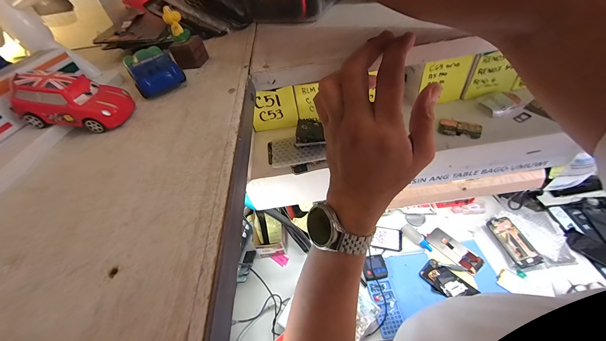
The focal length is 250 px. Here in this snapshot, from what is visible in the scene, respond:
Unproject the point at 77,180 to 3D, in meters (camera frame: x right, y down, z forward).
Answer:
(-0.149, 0.006, 0.168)

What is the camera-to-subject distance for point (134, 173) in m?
0.163

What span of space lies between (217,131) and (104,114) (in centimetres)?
8.8

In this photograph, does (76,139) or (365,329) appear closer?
(76,139)

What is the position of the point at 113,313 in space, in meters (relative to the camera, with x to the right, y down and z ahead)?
(-0.077, 0.059, 0.104)

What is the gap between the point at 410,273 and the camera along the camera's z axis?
79.4cm

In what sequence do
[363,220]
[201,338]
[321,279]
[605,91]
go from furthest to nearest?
[321,279] → [363,220] → [605,91] → [201,338]

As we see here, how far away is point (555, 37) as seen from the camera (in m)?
0.136

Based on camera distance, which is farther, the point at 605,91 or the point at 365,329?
the point at 365,329

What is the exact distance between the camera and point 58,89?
17.9 cm

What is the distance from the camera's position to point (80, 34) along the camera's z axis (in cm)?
33.3

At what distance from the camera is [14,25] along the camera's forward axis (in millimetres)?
212

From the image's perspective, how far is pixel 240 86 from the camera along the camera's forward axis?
0.700 ft

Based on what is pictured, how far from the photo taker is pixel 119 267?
0.383 feet

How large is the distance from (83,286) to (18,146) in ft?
0.514

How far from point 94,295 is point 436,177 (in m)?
0.509

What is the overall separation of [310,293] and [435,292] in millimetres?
636

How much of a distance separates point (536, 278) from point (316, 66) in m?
0.945

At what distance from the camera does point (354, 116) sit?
0.704ft

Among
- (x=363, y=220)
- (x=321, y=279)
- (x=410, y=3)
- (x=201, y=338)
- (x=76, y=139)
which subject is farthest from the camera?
(x=321, y=279)

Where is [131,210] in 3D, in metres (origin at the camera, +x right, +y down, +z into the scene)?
(-0.096, 0.023, 0.143)

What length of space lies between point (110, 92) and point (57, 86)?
0.030 metres

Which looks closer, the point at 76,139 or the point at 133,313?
the point at 133,313
